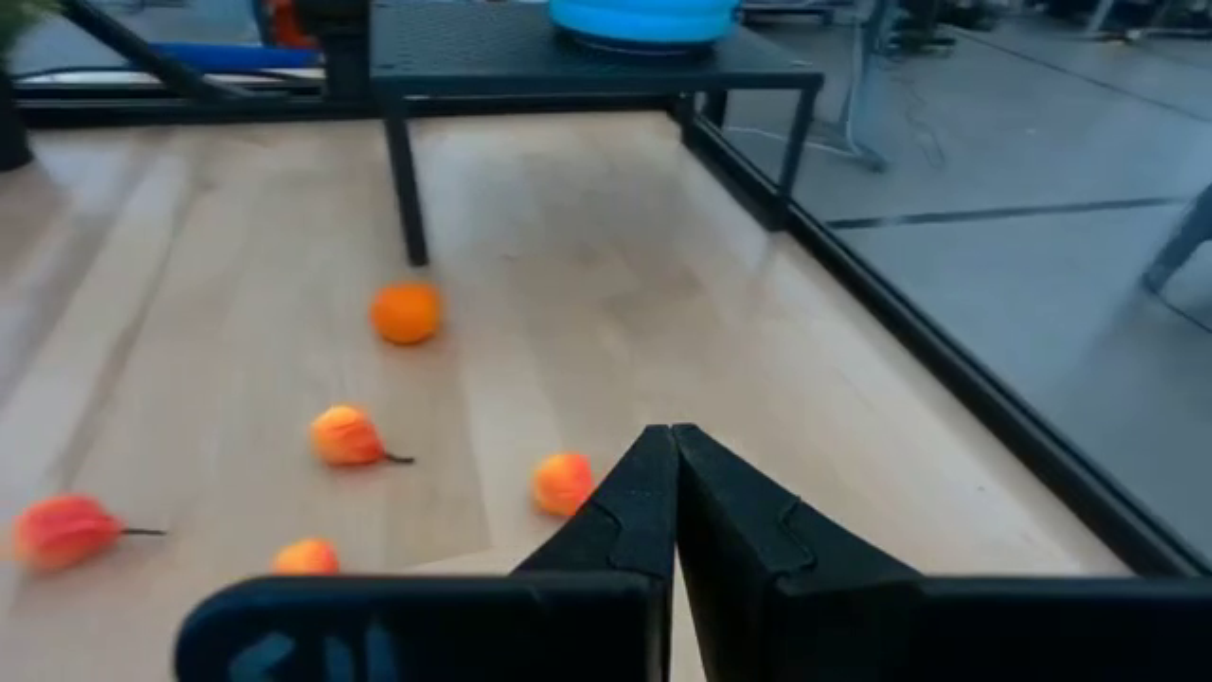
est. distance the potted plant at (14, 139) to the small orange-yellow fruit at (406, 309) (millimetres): 429
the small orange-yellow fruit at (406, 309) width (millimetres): 42
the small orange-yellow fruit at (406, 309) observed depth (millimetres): 377
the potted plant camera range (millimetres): 513
